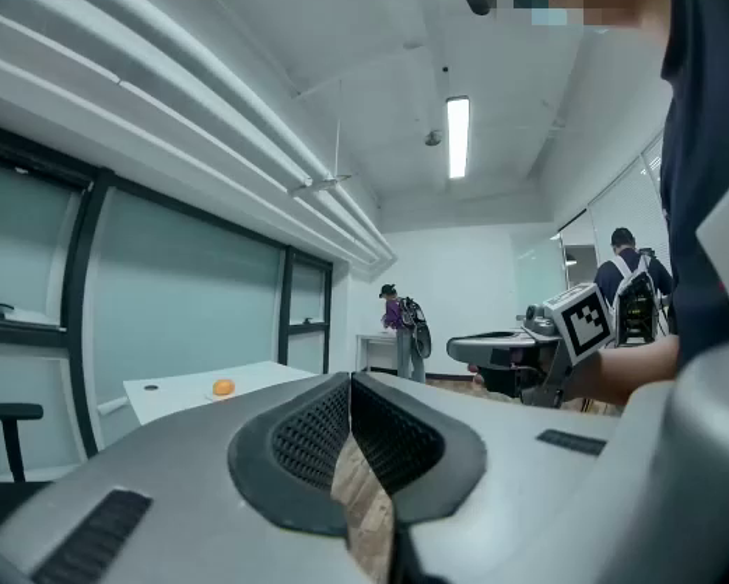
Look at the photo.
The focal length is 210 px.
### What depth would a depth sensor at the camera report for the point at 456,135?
It's about 1.70 meters away.

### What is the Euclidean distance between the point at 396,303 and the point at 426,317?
Close to 0.88 meters.

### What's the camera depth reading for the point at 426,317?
Roughly 3.48 meters from the viewpoint.

